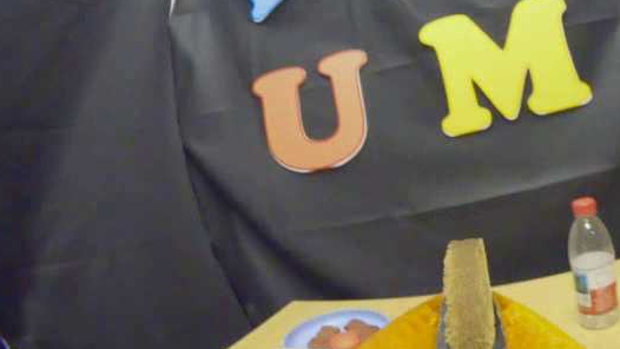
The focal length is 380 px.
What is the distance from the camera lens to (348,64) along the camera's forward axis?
90.4 centimetres

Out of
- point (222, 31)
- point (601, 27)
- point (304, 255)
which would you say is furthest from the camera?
point (222, 31)

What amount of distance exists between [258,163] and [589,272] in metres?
0.806

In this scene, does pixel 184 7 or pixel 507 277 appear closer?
pixel 507 277

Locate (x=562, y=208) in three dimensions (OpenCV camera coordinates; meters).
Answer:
(0.534, 0.101, 0.690)

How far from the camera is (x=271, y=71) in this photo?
3.250ft

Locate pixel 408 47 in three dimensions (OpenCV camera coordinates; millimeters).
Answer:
(222, -346, 839)

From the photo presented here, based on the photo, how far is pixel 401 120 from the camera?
0.852 meters

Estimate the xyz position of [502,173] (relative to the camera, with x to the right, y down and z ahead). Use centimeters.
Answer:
(41.6, 0.4, 75.2)

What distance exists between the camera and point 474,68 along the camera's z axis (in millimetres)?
767

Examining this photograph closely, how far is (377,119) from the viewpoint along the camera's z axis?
0.875 metres

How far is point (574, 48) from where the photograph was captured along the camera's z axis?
25.67 inches

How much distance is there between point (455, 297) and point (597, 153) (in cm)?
77.0

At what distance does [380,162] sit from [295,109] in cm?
26.9

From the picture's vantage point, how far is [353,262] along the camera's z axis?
2.998 feet

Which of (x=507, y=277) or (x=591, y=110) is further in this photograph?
(x=507, y=277)

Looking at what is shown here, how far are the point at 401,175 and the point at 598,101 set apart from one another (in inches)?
19.49

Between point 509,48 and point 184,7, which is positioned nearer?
point 509,48

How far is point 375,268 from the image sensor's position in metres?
0.894

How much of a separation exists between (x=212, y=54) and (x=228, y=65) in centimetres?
6.8

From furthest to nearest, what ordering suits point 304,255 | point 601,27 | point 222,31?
point 222,31
point 304,255
point 601,27

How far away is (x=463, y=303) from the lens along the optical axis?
0.116m

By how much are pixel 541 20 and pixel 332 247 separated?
2.632 ft
